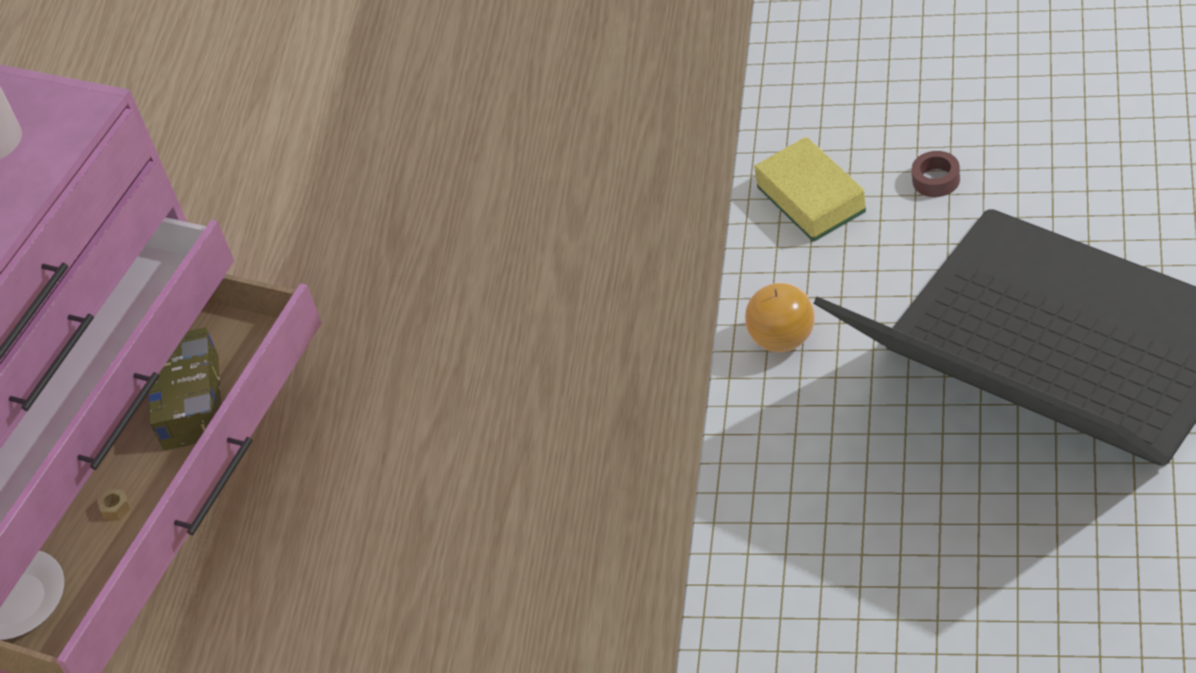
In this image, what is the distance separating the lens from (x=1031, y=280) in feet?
7.130

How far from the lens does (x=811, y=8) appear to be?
8.220 ft

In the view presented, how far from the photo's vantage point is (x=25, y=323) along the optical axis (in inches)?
113.37

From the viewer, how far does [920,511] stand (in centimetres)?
202.9

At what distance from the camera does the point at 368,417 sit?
10.850 ft

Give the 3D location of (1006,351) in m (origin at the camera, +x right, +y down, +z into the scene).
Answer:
(0.392, 0.015, 2.120)

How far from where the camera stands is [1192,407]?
2042 mm

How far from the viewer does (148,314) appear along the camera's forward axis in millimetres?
3087

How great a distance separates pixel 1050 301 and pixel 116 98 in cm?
146.1

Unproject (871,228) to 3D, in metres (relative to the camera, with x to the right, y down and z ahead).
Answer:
(0.281, -0.111, 2.270)

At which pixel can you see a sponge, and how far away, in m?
(810, 189), 2.274 m

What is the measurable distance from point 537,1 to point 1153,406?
6.678 ft

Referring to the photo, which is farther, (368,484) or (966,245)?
(368,484)

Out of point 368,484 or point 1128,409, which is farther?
point 368,484

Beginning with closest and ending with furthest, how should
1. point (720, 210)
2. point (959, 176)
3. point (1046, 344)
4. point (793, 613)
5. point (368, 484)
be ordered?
point (793, 613), point (1046, 344), point (959, 176), point (368, 484), point (720, 210)

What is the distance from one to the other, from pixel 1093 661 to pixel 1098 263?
0.452m

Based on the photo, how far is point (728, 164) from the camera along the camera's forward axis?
3534 mm

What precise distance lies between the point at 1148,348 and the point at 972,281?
188 mm
